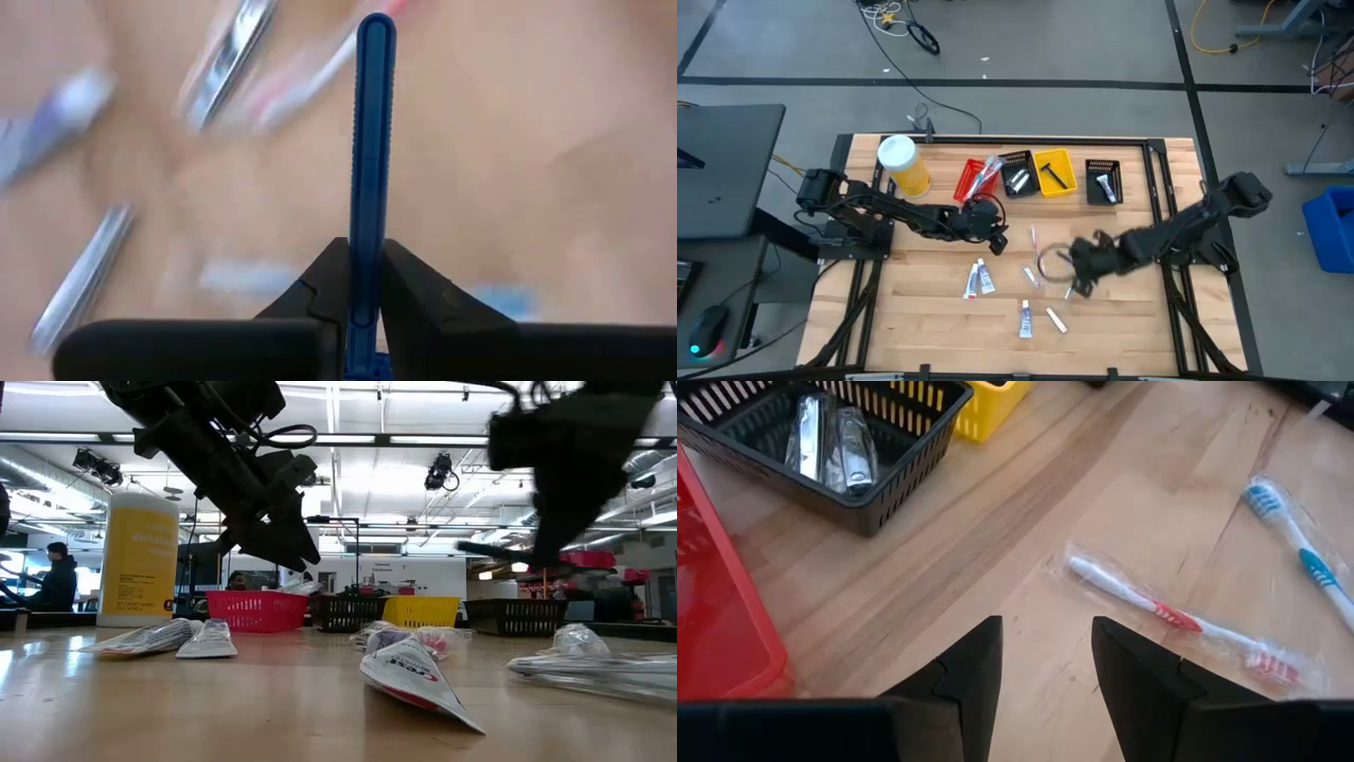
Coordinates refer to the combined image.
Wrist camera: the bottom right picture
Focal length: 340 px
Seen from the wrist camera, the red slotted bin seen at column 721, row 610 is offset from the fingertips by 15.7 centimetres left.
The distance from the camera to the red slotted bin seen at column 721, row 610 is 16.8 centimetres.
